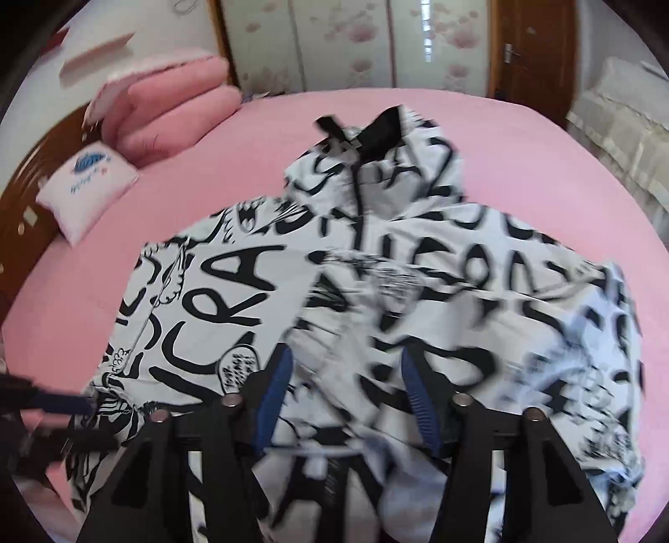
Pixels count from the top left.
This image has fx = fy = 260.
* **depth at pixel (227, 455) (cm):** 5.3
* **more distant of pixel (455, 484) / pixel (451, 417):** pixel (451, 417)
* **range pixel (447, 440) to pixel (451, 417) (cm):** 1.0
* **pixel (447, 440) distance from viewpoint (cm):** 6.1
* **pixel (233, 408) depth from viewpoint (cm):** 7.4
